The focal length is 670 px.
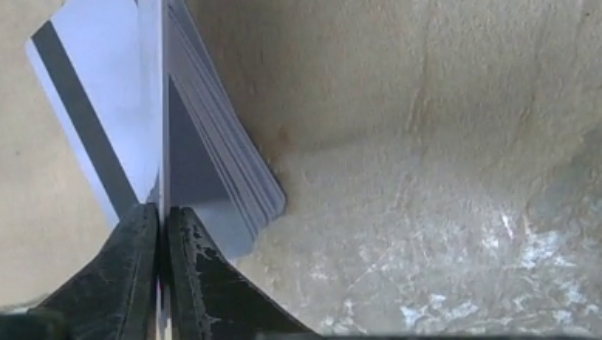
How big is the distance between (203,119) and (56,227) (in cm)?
11.2

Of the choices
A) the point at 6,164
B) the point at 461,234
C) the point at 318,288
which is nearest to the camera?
the point at 461,234

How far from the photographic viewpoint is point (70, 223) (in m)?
0.243

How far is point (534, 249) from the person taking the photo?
0.507ft

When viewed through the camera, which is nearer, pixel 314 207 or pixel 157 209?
pixel 157 209

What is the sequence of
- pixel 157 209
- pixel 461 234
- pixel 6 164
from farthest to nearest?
1. pixel 6 164
2. pixel 461 234
3. pixel 157 209

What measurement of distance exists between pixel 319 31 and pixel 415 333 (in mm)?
78

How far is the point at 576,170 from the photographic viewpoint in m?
0.144

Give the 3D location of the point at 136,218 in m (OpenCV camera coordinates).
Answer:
(-0.032, 0.009, 0.128)

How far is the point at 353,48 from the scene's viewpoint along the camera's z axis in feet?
0.521

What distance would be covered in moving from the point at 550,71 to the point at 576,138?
0.046ft

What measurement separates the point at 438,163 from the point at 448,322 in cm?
4.1

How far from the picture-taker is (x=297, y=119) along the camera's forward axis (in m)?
0.174

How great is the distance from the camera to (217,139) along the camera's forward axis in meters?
0.171

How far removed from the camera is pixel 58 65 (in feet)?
0.643

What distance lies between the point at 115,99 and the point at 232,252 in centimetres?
5.5

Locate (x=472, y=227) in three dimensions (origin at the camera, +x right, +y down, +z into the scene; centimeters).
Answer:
(3.7, 1.2, 16.0)

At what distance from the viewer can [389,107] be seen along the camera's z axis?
0.523 feet

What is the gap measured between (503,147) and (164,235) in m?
0.074

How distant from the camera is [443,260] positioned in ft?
0.548

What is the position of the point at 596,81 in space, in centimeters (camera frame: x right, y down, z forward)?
(5.4, -1.7, 13.6)

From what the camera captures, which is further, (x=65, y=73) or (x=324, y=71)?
(x=65, y=73)
